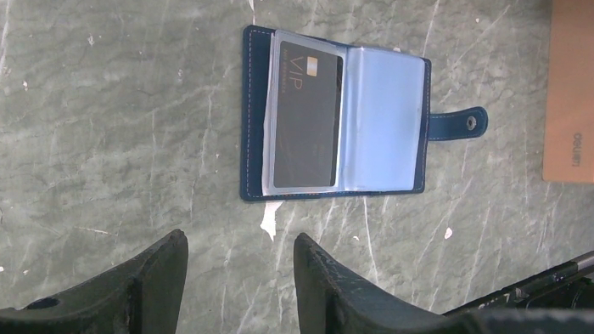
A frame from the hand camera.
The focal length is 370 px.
1. Give the along-axis distance from the fingertip plane to the dark credit card @ <311, 68>. (Unit: inches) Tell me briefly.
Close to 4.8 inches.
2. How far should the hand move laterally to line up with the dark credit card @ <311, 68>? (Unit: inches) Answer in a sentence.
It's 1.6 inches to the right.
3. Figure out whether the navy card holder @ <341, 126> lies left or right of the hand. Answer in a sentence.
For the navy card holder @ <341, 126>, it's right.
